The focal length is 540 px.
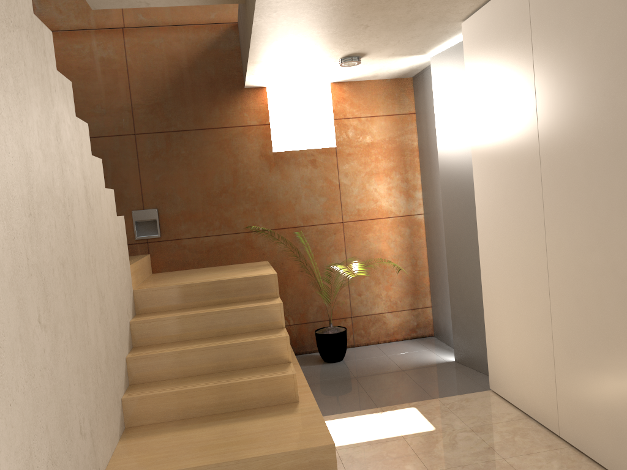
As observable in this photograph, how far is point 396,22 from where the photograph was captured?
349 cm

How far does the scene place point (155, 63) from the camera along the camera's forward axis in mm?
4828

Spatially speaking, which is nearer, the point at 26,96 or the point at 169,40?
the point at 26,96

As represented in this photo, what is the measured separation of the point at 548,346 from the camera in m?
2.96

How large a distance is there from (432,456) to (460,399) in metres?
0.81

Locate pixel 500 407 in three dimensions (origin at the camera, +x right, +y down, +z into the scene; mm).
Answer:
(1185, 1091, 3438)

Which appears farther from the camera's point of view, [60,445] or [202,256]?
[202,256]

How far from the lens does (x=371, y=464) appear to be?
9.42 feet

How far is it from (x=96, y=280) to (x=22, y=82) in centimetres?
117

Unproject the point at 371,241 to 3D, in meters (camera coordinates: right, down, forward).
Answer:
(0.55, 0.06, 5.21)

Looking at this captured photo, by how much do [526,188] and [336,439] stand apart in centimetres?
181

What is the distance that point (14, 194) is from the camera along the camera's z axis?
75.9 inches

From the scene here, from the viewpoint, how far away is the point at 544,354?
3.02 m

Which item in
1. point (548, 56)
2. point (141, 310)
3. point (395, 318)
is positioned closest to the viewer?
point (548, 56)

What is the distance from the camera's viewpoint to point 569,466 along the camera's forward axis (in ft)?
8.72

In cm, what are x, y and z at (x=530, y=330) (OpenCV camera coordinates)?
(125, 55, 313)

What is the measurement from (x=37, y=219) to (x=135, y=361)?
1.59 m

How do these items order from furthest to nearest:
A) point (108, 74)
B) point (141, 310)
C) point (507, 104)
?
point (108, 74)
point (141, 310)
point (507, 104)

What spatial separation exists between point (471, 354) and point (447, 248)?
0.86 meters

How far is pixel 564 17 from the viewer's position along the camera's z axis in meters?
2.54

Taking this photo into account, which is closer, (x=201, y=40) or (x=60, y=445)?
(x=60, y=445)

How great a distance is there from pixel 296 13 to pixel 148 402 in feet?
8.03

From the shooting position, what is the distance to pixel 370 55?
4.23 meters
